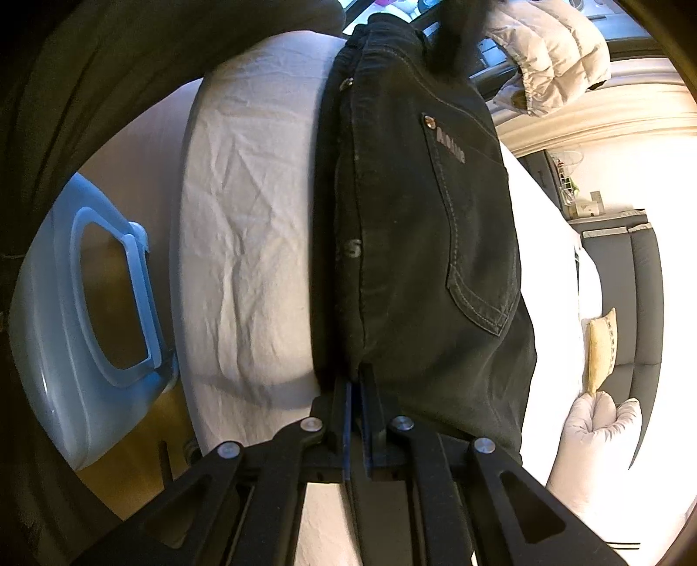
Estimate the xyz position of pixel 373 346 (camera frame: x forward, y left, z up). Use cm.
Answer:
(14.2, -1.3, -2.5)

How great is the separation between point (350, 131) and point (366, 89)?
0.04m

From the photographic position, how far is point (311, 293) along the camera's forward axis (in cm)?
13.1

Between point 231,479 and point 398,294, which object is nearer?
point 231,479

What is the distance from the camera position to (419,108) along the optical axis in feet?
0.55

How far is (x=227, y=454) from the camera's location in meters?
0.06

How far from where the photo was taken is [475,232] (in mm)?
201

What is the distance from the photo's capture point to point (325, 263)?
5.35 inches

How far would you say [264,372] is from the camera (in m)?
0.12

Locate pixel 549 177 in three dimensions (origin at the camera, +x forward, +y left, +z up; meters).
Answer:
(1.162, -1.216, 0.742)

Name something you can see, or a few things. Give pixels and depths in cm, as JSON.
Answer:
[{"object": "bed", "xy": [244, 227], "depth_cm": 11.9}, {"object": "pants", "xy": [417, 243], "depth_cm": 15.8}]

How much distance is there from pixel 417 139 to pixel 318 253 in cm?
11.7

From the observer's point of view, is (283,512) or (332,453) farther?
(332,453)

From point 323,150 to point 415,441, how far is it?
5.83 inches

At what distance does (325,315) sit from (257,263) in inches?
1.67

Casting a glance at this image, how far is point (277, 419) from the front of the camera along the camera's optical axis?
0.12 metres

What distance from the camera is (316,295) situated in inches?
5.20

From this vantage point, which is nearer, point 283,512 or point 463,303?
point 283,512
